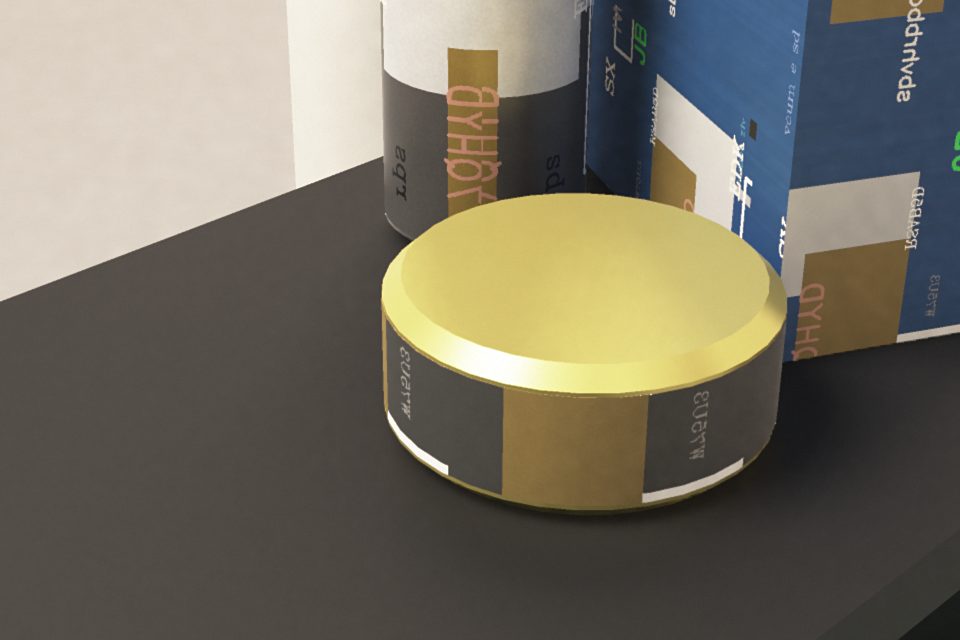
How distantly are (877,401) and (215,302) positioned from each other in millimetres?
159

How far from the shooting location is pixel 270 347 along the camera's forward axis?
40.9 cm

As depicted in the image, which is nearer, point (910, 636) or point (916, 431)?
point (916, 431)

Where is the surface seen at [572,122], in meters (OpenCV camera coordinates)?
(0.023, -0.049, 0.437)

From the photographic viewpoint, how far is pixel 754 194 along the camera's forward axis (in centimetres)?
39.8

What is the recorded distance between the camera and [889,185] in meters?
0.39

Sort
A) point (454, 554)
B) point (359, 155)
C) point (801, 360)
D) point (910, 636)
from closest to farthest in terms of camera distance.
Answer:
point (454, 554)
point (801, 360)
point (359, 155)
point (910, 636)

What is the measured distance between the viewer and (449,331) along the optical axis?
34.5 cm

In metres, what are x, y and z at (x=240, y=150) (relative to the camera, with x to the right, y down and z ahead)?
(-0.496, -0.351, 3.637)

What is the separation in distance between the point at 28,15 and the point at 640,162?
13.542 ft

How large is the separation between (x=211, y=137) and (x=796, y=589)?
3.45m

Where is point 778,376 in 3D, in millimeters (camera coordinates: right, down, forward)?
(62, 12, 364)

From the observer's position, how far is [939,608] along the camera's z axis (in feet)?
2.24

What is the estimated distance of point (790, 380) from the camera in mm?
398

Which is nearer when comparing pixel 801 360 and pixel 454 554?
pixel 454 554

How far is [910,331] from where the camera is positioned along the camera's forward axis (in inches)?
16.18

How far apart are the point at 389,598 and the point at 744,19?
0.15 m

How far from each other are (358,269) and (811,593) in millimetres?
161

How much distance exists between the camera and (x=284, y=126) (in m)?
3.75

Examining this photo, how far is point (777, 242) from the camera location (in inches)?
15.37

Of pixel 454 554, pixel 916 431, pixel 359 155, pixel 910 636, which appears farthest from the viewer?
pixel 910 636

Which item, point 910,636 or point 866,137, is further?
point 910,636
